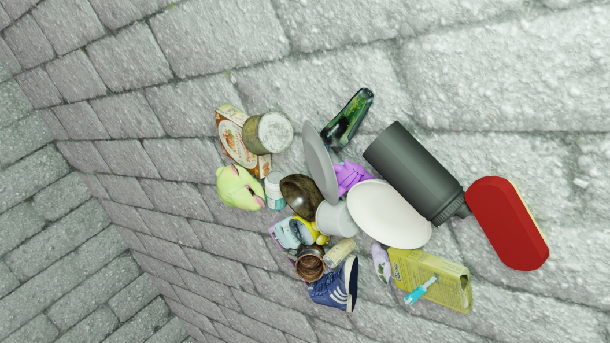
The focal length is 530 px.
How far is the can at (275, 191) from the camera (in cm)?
131.0
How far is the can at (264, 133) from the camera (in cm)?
114.9
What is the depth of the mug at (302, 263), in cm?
132.9
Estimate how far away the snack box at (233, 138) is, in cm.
128.6
